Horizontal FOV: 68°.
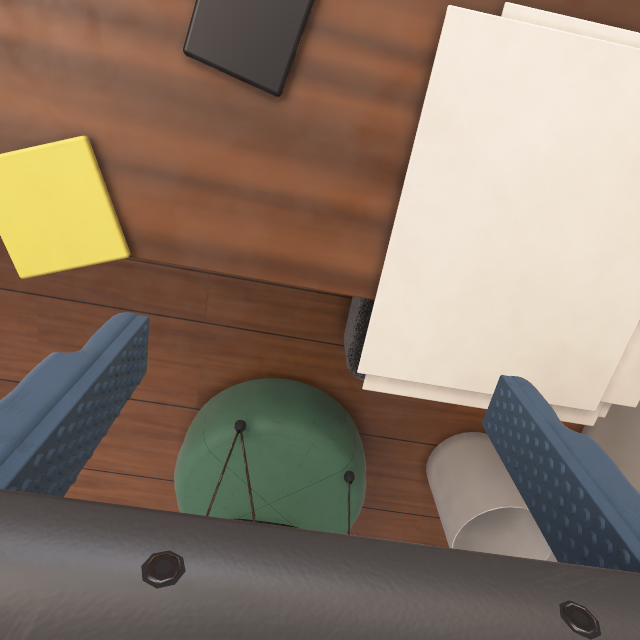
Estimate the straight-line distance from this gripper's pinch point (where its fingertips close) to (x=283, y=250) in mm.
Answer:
273

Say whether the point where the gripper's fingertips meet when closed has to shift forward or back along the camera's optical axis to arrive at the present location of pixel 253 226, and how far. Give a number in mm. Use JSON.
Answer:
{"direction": "forward", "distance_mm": 252}

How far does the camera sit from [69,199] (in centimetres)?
38.5

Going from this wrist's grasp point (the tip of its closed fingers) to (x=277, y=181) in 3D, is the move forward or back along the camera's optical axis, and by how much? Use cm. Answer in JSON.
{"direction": "forward", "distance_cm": 23.8}

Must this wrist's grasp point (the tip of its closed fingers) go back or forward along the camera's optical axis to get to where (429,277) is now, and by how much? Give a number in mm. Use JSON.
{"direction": "forward", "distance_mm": 258}

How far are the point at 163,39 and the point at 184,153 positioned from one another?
3.14 inches

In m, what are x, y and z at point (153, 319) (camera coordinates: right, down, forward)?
(-0.449, -0.001, 1.277)

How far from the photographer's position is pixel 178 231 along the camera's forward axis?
15.92 inches

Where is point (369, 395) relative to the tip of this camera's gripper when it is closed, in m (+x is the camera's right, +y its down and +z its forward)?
(0.142, 0.202, 1.224)

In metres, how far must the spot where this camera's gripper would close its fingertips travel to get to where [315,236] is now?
0.271

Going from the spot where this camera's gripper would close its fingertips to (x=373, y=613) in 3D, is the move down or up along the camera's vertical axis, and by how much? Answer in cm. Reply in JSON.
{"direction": "down", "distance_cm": 1.6}

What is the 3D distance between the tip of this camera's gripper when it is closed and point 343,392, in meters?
1.236

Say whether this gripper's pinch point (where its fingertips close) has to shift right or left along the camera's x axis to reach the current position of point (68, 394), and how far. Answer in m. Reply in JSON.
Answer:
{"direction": "left", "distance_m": 0.055}

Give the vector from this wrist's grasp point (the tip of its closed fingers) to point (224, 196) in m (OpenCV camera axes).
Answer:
(-0.081, -0.120, 0.242)

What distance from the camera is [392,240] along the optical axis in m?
0.397

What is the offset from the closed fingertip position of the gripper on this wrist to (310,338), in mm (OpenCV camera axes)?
(-28, 34, 1152)

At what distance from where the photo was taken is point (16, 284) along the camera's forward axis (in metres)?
1.236

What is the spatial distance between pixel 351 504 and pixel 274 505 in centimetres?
20.3

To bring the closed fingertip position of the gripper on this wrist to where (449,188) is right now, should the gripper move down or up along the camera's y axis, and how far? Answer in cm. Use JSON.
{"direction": "up", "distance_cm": 12.3}

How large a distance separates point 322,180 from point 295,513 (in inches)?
42.34
